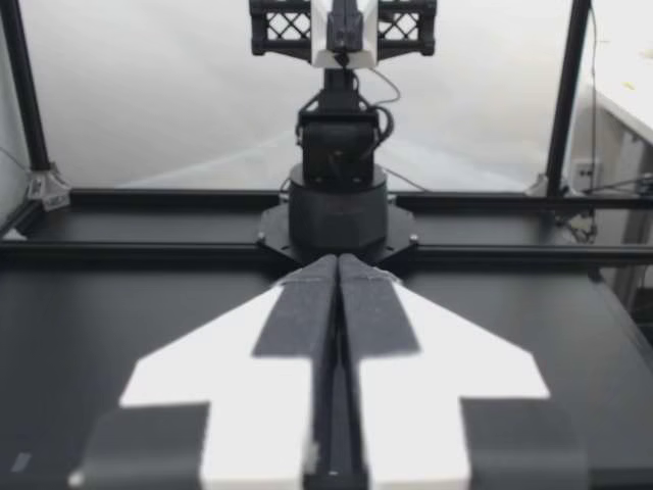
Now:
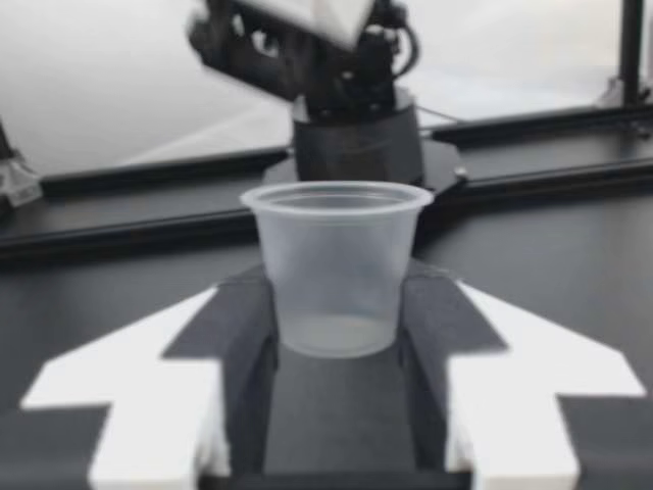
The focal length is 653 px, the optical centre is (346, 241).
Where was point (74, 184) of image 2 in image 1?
[97, 198]
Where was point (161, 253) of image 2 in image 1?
[175, 271]
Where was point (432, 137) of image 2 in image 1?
[396, 203]
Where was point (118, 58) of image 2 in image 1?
[145, 96]
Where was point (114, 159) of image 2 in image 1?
[127, 178]
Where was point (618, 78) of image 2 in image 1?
[545, 174]
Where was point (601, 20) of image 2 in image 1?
[541, 123]
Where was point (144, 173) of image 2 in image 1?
[158, 197]
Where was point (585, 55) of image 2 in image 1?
[526, 148]
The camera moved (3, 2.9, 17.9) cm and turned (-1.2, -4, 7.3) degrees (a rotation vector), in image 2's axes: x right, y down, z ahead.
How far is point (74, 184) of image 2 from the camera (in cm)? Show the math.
Match in image 1: (97, 198)
Lens distortion: small
Corrected for the turn = (97, 198) rotated by (1.2, 4, -7.3) degrees = (143, 214)
Shift in x = 143 - 74 = 69 px
Pixels from centre = 143 - 346 = -203 px
Depth = (focal length * move right - pixels from centre * move ahead) / shift = (653 * 3 - (-203) * 17.9) / 69 = (1959 - (-3633.7)) / 69 = 5592.7 / 69 = 81.1 cm
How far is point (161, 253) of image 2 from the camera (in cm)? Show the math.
Match in image 1: (175, 271)
Lens distortion: small
Corrected for the turn = (175, 271) rotated by (1.2, 4, -7.3) degrees = (227, 275)
Shift in x = 227 - 161 = 66 px
Pixels from centre = 227 - 346 = -119 px
Depth = (focal length * move right - pixels from centre * move ahead) / shift = (653 * 3 - (-119) * 17.9) / 66 = (1959 - (-2130.1)) / 66 = 4089.1 / 66 = 62.0 cm
